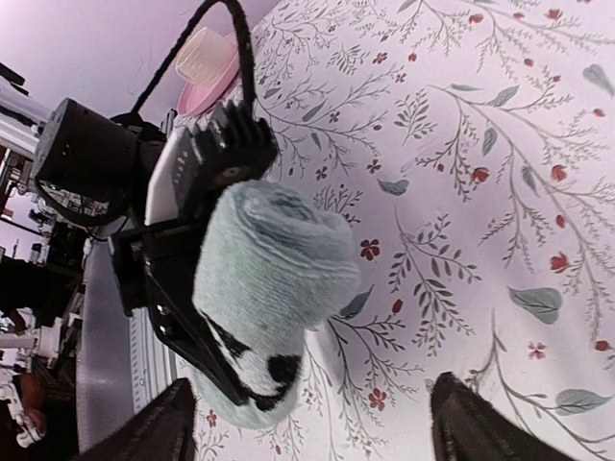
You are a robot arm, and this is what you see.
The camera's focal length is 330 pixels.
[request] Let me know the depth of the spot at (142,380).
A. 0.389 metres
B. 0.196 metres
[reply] A
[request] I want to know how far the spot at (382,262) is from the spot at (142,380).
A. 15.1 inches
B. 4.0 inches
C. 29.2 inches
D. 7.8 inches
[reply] A
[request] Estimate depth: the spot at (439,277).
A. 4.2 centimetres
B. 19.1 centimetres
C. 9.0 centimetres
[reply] B
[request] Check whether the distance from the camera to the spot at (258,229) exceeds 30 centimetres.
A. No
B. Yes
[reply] A
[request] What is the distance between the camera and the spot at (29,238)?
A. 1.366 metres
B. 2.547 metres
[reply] B
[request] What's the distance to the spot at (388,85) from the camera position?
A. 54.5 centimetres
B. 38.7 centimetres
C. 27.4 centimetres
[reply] C
